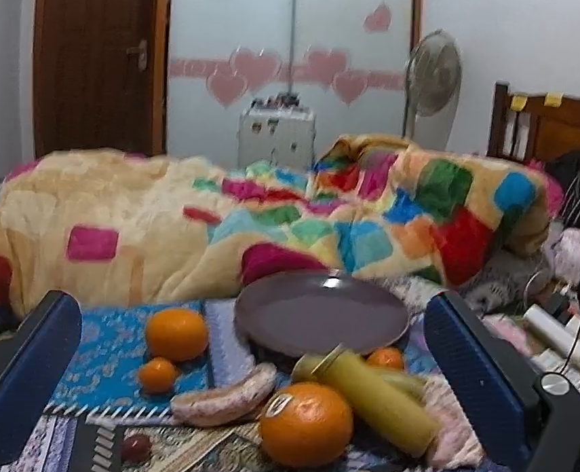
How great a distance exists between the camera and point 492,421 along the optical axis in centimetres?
8.2

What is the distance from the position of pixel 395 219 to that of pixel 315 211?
18.0 cm

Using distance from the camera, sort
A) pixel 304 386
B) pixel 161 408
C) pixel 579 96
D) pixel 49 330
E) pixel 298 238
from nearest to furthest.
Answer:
pixel 49 330 → pixel 304 386 → pixel 161 408 → pixel 298 238 → pixel 579 96

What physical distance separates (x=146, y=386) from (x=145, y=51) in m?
2.638

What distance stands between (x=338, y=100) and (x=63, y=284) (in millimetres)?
2010

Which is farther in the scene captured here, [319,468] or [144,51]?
[144,51]

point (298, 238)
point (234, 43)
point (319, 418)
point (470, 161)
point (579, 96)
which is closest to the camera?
point (319, 418)

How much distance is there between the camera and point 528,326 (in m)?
0.776

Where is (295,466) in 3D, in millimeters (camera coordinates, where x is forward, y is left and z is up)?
(263, -7, -164)

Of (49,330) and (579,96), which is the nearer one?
(49,330)

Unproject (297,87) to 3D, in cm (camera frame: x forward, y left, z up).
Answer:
(223.4, -4.9, 82.4)

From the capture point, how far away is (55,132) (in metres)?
2.487

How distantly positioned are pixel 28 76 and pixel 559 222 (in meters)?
3.067

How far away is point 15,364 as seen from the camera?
0.077 m

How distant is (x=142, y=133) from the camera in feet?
8.634

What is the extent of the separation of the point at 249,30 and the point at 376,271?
1.793 m

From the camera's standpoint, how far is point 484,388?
3.47 inches

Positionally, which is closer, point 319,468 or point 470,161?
point 319,468

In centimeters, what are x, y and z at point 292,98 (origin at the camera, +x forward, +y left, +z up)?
(203.0, -1.6, 69.3)

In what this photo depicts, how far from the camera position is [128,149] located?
2656mm

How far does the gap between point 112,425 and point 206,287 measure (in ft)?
1.191

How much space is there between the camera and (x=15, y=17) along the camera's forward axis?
2.018m

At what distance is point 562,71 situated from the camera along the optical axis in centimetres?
133.6
